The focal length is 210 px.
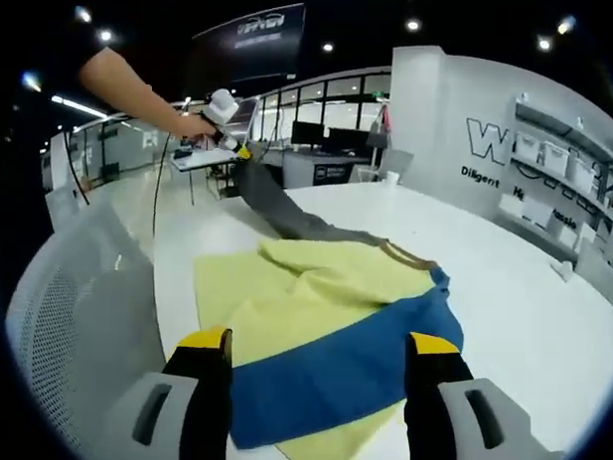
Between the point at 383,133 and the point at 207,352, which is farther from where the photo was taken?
the point at 383,133

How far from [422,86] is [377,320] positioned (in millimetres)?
2857

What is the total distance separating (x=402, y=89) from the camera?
6.869 ft

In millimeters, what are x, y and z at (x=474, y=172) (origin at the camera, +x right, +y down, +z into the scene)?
(1980, -714, 1842)

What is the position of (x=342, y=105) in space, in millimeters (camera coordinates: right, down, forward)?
(706, -2561, 3736)

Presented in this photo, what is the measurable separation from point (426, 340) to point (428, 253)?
1.313 ft

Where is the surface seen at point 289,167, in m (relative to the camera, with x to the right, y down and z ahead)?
(-0.213, -0.782, 2.543)

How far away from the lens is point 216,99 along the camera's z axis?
1.203 ft

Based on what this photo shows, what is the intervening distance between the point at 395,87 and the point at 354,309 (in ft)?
9.794

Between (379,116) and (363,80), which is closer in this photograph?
(379,116)

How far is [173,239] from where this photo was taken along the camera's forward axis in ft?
1.323

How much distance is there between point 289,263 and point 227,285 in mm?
110

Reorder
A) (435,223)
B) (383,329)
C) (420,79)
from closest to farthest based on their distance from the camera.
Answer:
(383,329) < (435,223) < (420,79)

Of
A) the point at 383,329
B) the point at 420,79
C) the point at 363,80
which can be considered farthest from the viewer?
the point at 363,80

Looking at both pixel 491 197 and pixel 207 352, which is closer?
pixel 207 352

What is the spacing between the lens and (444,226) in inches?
23.49

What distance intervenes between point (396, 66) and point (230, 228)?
3.063 m

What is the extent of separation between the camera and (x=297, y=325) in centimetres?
23.8

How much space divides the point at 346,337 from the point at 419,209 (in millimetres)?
679

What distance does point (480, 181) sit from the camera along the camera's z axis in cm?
180.4

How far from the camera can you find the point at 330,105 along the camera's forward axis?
13.007ft

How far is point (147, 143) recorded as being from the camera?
173.01 inches

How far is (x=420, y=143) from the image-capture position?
2158 mm
